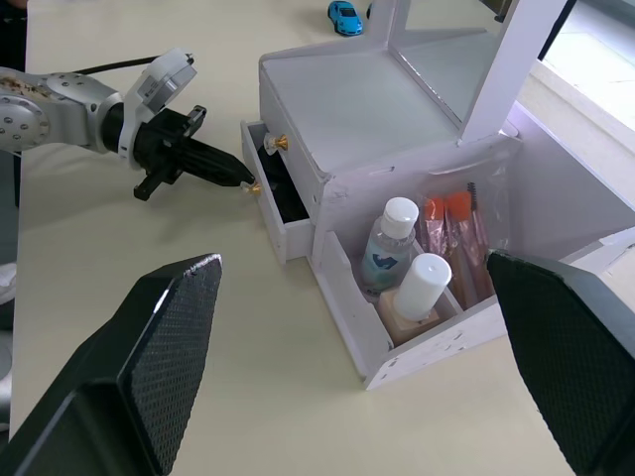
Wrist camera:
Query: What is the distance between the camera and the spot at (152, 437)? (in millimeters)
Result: 63 millimeters
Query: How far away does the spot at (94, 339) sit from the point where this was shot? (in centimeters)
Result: 6.2 centimeters
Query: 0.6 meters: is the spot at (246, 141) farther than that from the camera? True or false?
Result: false
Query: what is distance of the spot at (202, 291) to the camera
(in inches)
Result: 3.5 inches
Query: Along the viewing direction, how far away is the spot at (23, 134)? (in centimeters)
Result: 33.8 centimeters
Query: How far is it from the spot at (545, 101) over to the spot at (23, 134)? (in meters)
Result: 0.676 meters
